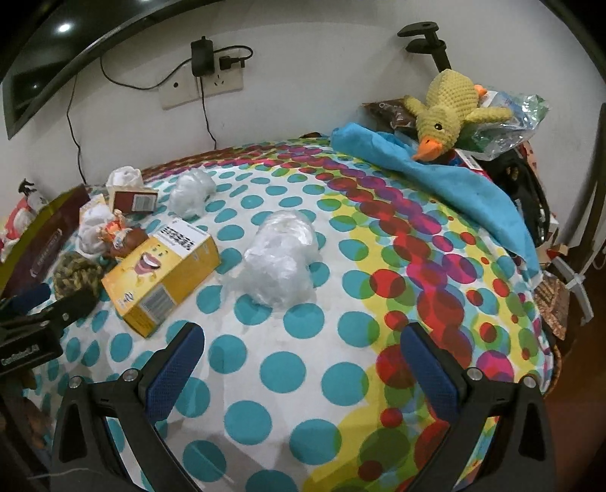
In camera coordinates, pixel (344, 112) has a depth of 38.5 cm.
The distance from the camera to the yellow knitted duck located at (447, 110) is 21.5 cm.
The range from the camera to the blue cloth located at (436, 178) is 20.7 cm.
